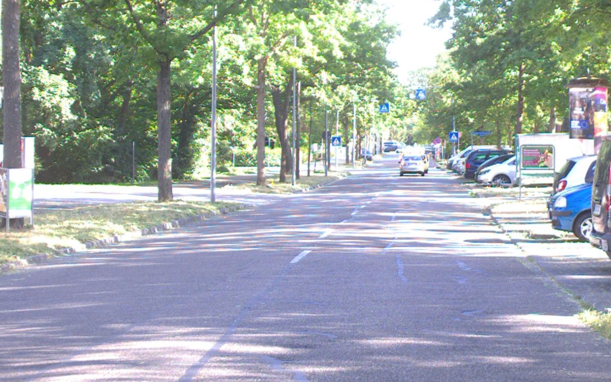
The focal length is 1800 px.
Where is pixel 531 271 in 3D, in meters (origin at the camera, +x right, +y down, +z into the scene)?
(3.04, 1.08, 24.12)

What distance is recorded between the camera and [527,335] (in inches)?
623

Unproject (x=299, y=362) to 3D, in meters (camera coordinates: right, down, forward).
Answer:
(-0.04, 1.29, 13.69)

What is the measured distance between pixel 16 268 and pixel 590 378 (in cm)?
1485

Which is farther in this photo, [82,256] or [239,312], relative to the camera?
[82,256]

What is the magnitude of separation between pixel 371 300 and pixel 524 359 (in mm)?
5486

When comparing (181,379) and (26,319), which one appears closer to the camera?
(181,379)

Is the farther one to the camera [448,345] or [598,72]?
[598,72]

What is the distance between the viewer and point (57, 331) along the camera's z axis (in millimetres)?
16544

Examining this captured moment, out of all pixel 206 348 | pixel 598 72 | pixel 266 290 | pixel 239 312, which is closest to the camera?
pixel 206 348

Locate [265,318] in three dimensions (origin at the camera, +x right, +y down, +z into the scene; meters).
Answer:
(-0.38, 1.21, 17.19)

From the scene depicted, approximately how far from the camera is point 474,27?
79095mm

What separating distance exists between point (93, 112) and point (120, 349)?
62618 mm

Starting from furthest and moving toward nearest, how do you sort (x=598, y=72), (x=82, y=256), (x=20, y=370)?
(x=598, y=72)
(x=82, y=256)
(x=20, y=370)

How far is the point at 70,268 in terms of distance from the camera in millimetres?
26771

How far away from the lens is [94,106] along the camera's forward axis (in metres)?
77.7

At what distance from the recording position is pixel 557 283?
71.3 feet

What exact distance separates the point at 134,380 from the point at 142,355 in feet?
5.75

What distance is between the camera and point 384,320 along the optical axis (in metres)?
17.0

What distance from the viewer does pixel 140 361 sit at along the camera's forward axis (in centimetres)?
1384

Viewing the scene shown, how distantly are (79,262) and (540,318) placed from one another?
1249 centimetres

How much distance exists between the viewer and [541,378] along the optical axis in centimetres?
1274

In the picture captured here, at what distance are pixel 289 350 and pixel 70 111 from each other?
60336 mm
